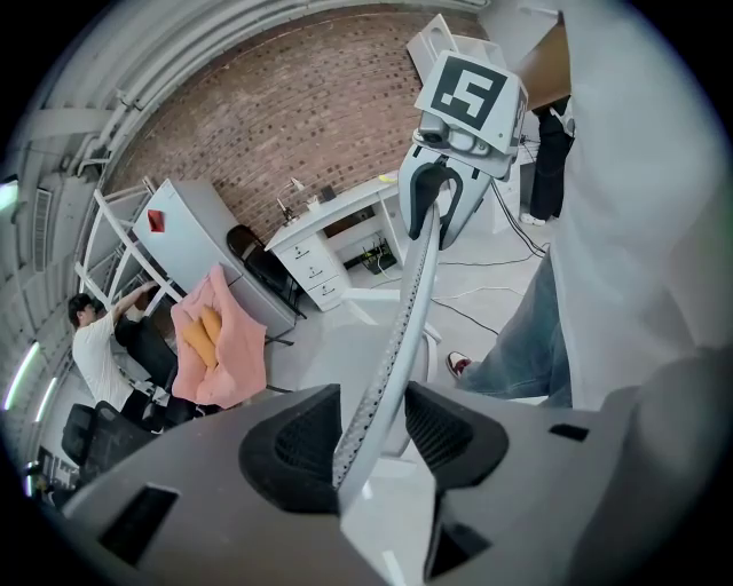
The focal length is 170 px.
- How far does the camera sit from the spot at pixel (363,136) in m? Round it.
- 1.2 metres.
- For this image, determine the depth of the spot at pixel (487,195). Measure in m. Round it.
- 1.2 metres.
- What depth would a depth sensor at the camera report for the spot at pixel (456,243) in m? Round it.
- 1.5 metres.
